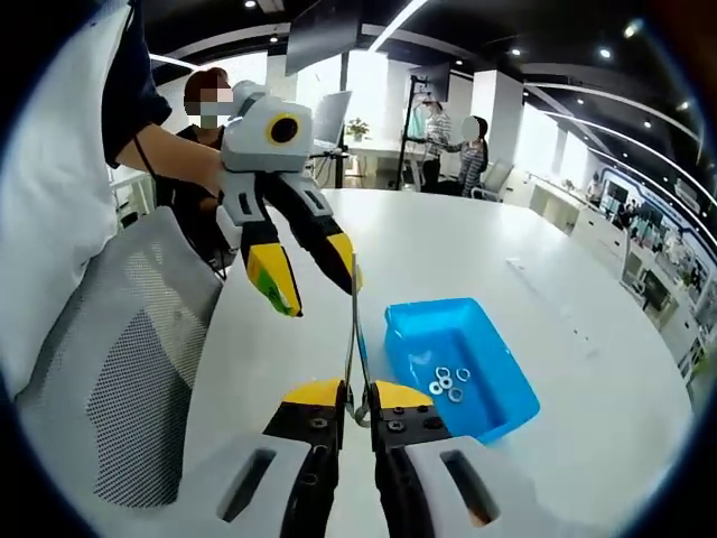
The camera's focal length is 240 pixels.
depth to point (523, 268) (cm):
45.3
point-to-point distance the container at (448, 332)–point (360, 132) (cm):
318.7
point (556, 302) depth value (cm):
36.1
